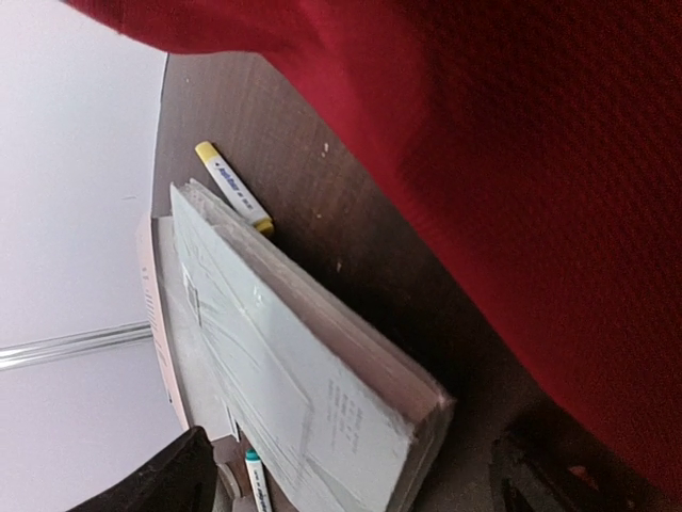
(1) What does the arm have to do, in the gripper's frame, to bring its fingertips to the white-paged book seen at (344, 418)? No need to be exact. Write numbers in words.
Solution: Left three millimetres; up nine millimetres; forward six millimetres.
